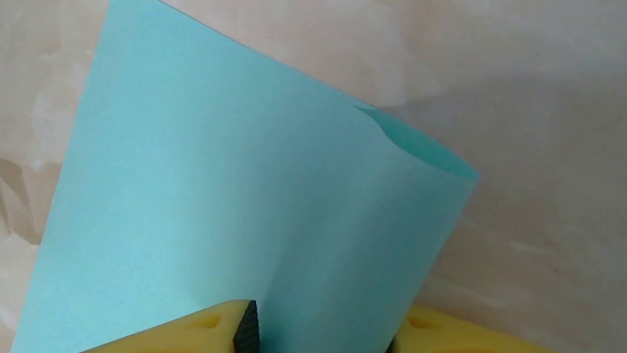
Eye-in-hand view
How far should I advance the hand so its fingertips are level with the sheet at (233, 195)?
Close to 0.018 m.
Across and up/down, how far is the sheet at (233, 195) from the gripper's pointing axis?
It's 0.019 m left and 0.020 m up.
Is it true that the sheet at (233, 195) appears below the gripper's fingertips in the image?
No.
